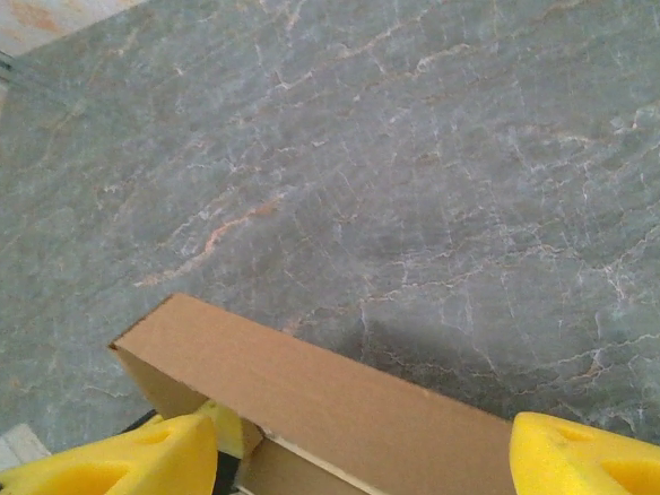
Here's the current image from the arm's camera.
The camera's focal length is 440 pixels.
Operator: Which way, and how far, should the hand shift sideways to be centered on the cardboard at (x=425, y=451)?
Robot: right: 21 millimetres
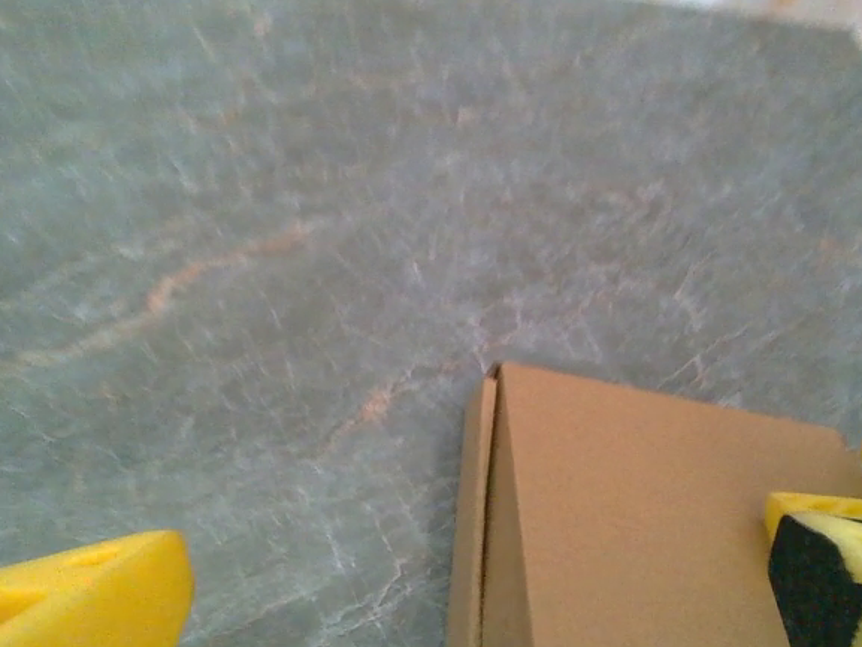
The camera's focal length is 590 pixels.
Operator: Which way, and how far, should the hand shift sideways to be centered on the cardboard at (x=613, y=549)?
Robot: right: 49 millimetres
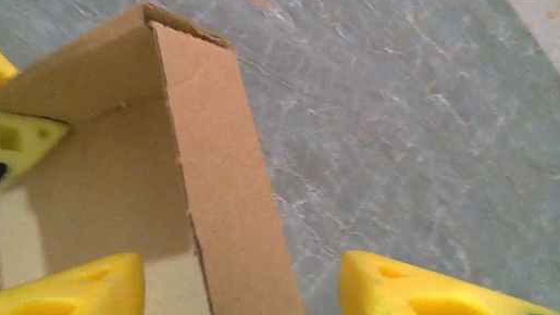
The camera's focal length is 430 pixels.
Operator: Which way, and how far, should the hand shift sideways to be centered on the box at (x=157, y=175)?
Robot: left: 30 millimetres
